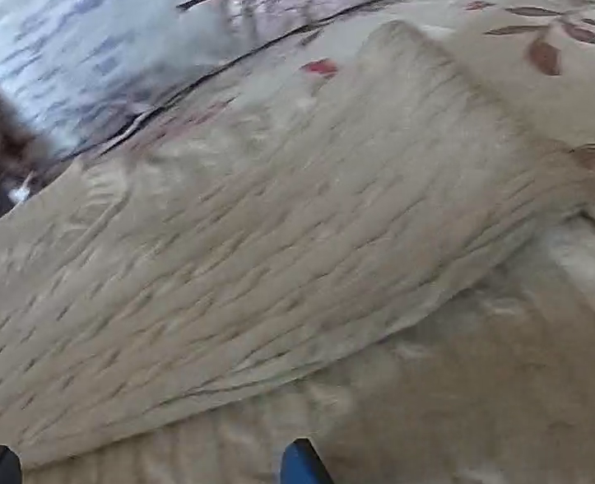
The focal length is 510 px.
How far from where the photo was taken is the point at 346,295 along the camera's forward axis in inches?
6.14

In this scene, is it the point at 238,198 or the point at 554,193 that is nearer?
the point at 554,193

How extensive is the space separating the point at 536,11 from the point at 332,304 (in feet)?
0.772

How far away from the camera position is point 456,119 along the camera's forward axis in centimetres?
17.2

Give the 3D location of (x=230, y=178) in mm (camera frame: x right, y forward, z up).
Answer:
(-30, 227, 29)

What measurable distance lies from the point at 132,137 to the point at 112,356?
19.1 cm

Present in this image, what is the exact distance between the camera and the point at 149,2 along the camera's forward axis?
0.279 meters

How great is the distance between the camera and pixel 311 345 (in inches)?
5.80

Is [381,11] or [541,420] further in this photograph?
[381,11]

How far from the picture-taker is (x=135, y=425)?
0.147m

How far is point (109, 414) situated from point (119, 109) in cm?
22.1

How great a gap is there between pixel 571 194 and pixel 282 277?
3.86 inches

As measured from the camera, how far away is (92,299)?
20.4 cm

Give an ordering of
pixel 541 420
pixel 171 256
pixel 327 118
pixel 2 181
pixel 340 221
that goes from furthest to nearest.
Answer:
pixel 2 181
pixel 327 118
pixel 171 256
pixel 340 221
pixel 541 420

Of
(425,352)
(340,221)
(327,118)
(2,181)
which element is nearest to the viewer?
(425,352)

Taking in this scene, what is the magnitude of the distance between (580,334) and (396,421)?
0.180 feet

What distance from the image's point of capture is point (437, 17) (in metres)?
0.287

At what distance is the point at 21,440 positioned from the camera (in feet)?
0.518

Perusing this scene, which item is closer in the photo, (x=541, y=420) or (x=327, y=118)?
(x=541, y=420)

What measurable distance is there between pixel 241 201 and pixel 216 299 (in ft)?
0.170

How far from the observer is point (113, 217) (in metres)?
0.244

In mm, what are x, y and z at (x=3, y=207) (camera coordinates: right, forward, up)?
(-193, 298, 28)

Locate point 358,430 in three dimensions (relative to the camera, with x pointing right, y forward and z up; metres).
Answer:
(0.017, 0.123, -0.046)
